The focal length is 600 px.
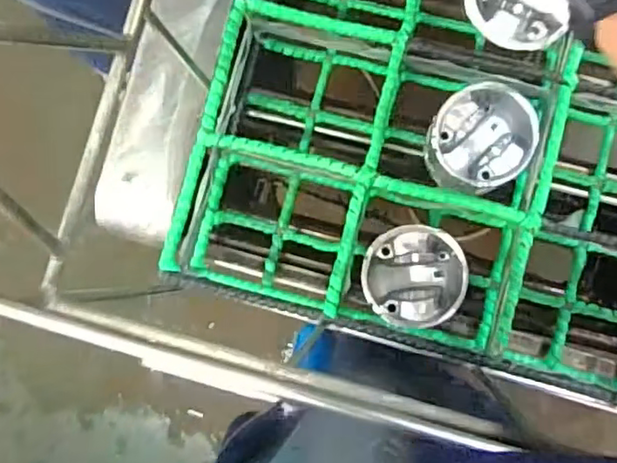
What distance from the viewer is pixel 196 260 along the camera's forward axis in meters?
0.645

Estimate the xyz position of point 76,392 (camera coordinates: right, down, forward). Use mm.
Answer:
(-523, 364, 1388)

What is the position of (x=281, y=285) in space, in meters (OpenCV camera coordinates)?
(-0.028, 0.057, 0.634)

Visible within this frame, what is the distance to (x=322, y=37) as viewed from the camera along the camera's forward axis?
587 mm

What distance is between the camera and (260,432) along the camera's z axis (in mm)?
622

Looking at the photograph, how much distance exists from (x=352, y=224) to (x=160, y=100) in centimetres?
25.3

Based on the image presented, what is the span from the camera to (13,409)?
139.6cm

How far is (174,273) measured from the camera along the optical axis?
22.15 inches

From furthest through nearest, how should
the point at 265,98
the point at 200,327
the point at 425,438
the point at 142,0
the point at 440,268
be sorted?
1. the point at 200,327
2. the point at 265,98
3. the point at 440,268
4. the point at 142,0
5. the point at 425,438

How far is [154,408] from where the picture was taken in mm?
1354

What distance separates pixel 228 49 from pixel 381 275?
0.261 metres

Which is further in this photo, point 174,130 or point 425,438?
point 174,130

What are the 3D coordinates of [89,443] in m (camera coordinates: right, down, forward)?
(-0.486, 0.470, 1.366)

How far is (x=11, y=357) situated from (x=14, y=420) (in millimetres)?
139

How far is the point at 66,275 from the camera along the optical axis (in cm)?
141.1

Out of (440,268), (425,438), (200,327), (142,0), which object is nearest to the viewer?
(425,438)

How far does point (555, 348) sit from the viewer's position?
60.3cm

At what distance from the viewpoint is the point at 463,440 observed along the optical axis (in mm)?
302

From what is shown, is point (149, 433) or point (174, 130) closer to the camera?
point (174, 130)

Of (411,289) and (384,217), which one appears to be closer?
(411,289)

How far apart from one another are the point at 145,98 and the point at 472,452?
0.490 metres

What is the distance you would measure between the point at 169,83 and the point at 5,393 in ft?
3.526

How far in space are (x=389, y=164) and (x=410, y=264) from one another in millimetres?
130
